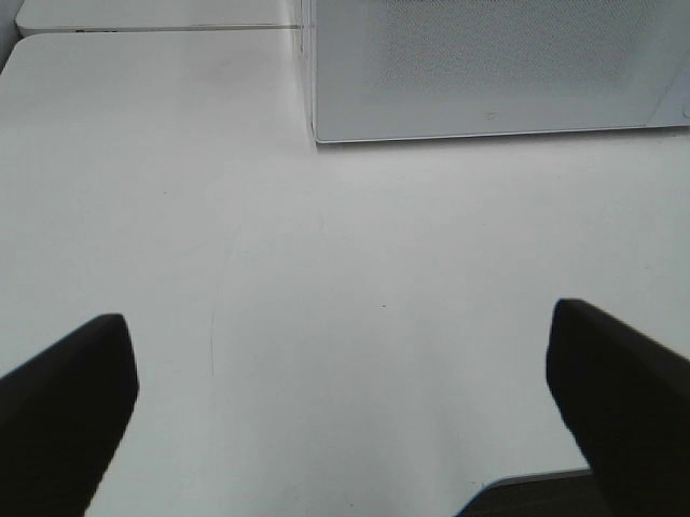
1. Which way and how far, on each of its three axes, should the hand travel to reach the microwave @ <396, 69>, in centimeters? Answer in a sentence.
You'd move 5.1 cm right, 4.3 cm up and 37.2 cm forward.
